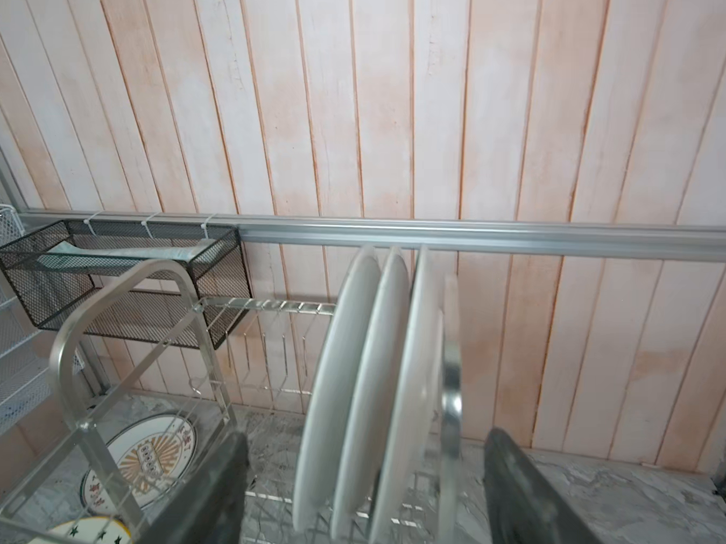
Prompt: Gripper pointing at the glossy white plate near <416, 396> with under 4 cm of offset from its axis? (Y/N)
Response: N.

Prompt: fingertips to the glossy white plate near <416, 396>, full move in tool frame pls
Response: Right 3.0 cm, then down 6.8 cm, then forward 7.6 cm.

